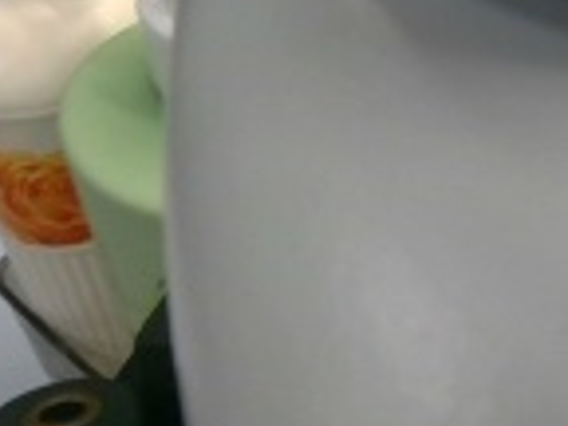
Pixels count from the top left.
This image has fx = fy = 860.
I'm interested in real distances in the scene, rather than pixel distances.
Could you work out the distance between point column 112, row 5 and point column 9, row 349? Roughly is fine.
Just about 8 in.
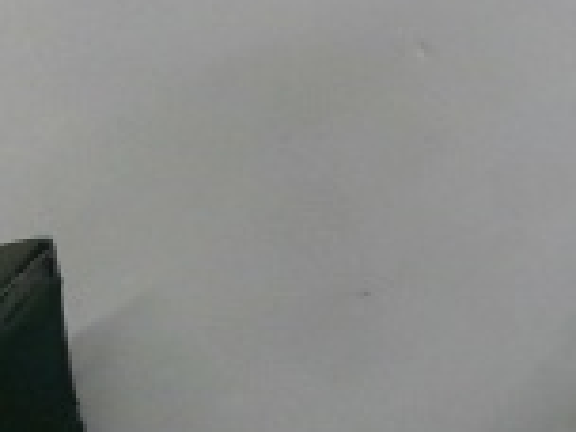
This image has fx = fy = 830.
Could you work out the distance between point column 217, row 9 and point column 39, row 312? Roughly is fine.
Just about 3 in.
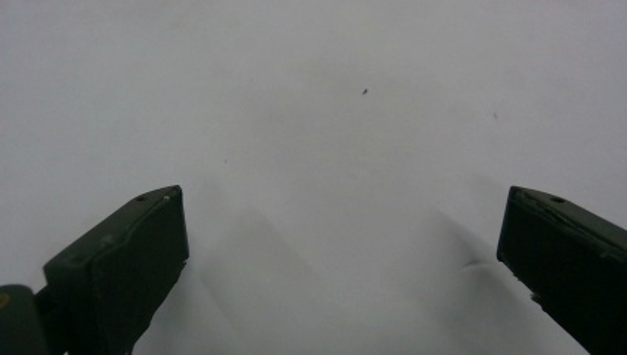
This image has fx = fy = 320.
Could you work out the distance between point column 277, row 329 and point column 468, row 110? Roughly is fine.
Just about 4 in.
